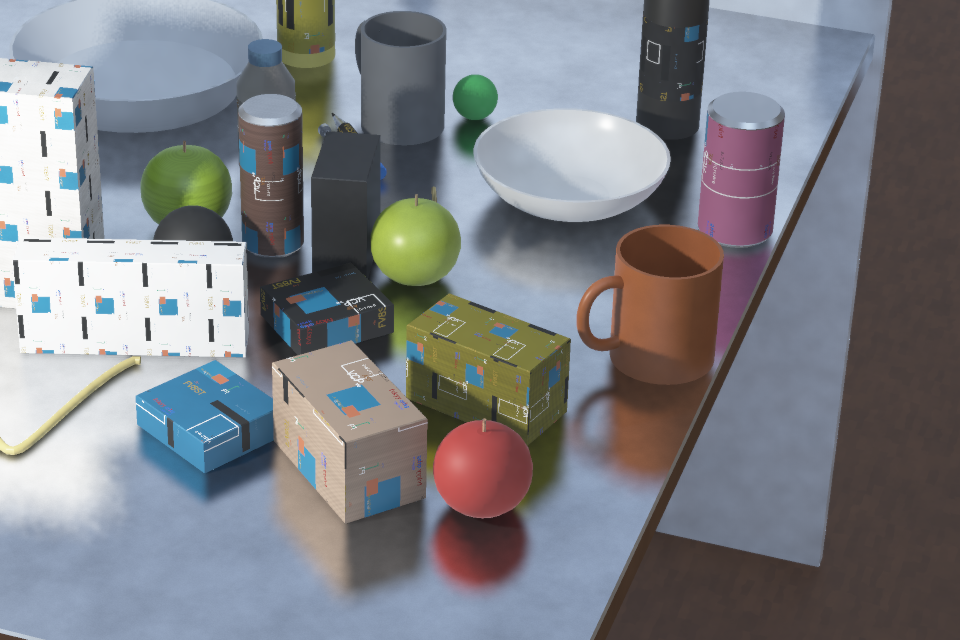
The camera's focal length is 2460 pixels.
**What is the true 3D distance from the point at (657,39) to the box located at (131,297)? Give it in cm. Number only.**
59

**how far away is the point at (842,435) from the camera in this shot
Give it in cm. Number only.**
309

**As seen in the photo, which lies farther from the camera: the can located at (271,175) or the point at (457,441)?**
can located at (271,175)

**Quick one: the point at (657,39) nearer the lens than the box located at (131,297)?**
No

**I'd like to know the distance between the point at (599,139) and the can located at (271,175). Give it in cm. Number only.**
35

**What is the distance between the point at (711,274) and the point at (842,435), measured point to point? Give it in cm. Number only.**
123

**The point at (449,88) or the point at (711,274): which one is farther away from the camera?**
point at (449,88)

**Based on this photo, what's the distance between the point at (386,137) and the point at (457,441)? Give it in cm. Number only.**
57

